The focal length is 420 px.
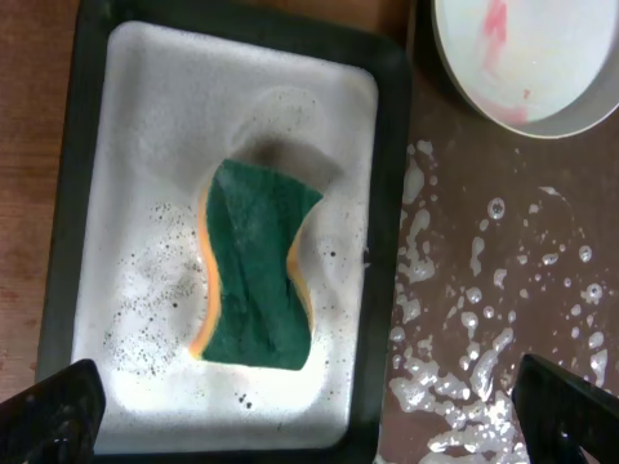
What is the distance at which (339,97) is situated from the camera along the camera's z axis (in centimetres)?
28.6

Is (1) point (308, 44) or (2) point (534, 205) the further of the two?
(2) point (534, 205)

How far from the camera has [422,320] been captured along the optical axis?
30.1 cm

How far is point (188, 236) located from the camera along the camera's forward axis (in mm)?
259

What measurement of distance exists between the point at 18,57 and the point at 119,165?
83 mm

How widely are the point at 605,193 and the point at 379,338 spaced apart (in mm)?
235

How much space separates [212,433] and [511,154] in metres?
0.295

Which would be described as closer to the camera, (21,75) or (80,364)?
(80,364)

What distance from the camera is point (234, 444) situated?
0.262 metres

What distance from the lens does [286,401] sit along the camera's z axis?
10.65 inches

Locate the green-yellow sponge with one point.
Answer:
(253, 259)

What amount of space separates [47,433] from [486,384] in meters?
0.309

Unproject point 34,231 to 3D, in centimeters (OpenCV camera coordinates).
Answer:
(-15.9, 0.0, 24.0)

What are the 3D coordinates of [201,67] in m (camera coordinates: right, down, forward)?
(-0.068, -0.103, 0.263)

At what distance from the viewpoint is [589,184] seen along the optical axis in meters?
0.345

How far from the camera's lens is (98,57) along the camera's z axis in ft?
0.801

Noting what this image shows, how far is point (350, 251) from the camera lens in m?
0.285

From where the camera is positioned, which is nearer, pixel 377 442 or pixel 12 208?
pixel 12 208
